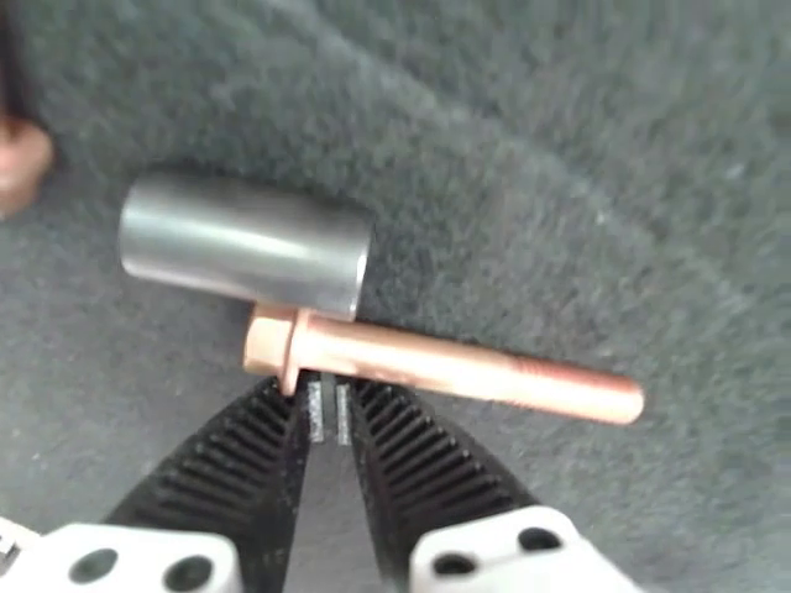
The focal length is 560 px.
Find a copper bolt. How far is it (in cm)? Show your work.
Position in the image: (289, 340)
Edges: (245, 346), (641, 391)
Apparent size = sqrt((641 - 245)**2 + (391 - 346)**2) = 399 px
Physical size ~ 8.2 cm
Distance from the camera = focal length * physical size / apparent size = 560 * 8.2 / 399 = 11.5 cm
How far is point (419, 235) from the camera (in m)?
0.10
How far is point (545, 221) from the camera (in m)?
0.10
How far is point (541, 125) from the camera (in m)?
0.09
